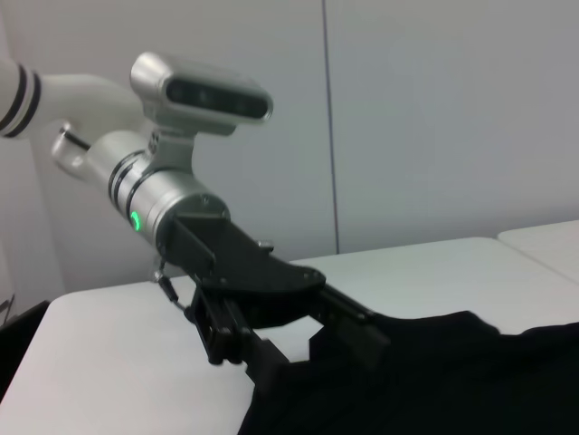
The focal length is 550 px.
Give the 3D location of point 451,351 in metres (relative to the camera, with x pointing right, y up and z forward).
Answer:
(0.134, -0.112, 0.469)

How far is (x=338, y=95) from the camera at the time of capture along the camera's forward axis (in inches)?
29.90

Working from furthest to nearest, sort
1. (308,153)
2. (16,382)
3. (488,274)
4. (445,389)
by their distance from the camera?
(308,153)
(488,274)
(16,382)
(445,389)

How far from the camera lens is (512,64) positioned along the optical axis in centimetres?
76.7

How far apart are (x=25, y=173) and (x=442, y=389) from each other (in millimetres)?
598

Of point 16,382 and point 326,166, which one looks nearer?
point 16,382

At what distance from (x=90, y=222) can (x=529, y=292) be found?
0.576 metres

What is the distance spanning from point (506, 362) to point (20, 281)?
65.8cm

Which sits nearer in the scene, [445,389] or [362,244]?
[445,389]

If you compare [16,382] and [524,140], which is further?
[524,140]

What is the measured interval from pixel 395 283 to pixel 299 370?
23.0 cm

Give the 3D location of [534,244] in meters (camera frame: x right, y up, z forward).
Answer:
(0.319, -0.033, 0.736)

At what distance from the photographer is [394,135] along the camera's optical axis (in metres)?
0.785

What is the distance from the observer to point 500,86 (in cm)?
77.6

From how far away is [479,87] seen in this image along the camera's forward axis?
2.537ft

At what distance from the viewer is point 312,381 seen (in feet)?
1.462

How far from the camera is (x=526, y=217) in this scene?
0.847 m

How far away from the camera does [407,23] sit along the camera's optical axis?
736 millimetres

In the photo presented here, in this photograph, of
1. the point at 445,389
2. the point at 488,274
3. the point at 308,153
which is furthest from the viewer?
the point at 308,153

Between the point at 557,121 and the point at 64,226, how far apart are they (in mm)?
719

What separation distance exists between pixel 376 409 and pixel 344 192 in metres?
0.430

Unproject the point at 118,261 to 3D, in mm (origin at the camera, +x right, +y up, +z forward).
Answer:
(-255, -61, 799)

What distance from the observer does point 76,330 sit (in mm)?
586
